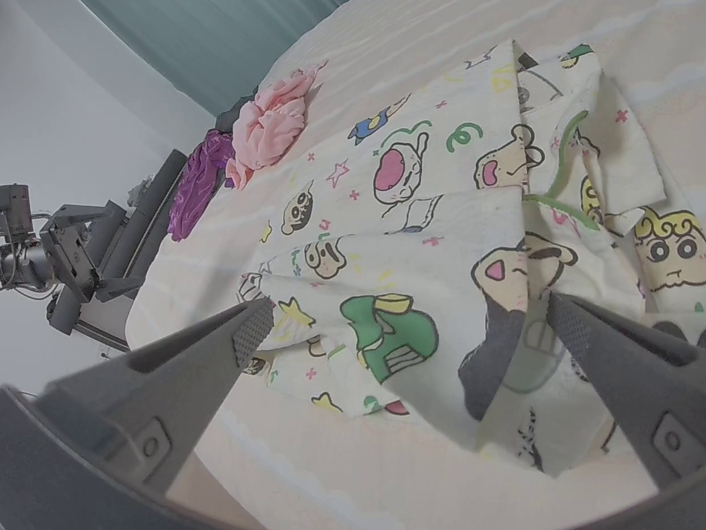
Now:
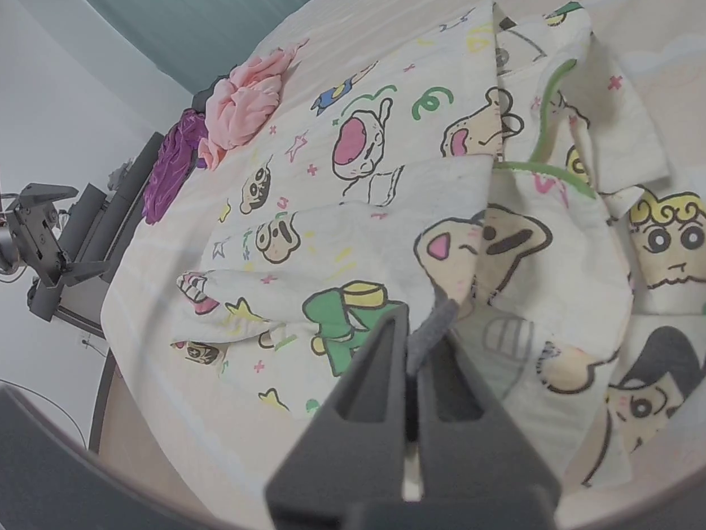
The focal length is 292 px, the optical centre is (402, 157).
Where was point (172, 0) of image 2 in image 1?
[188, 21]
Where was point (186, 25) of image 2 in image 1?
[202, 44]
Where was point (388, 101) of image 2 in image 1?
[424, 135]
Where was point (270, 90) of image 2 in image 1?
[295, 112]
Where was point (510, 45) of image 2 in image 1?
[530, 84]
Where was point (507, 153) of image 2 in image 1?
[531, 183]
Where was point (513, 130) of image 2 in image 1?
[536, 161]
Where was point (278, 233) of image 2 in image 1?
[326, 254]
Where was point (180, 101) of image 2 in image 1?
[200, 119]
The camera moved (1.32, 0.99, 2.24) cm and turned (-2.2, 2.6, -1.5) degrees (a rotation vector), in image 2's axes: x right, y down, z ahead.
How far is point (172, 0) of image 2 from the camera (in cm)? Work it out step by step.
Same point in image 1: (188, 21)
Lens distortion: too large to triangulate
Depth ≈ 150.3 cm
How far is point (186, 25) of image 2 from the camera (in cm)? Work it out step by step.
Same point in image 1: (202, 44)
Lens distortion: too large to triangulate
Depth ≈ 166.2 cm
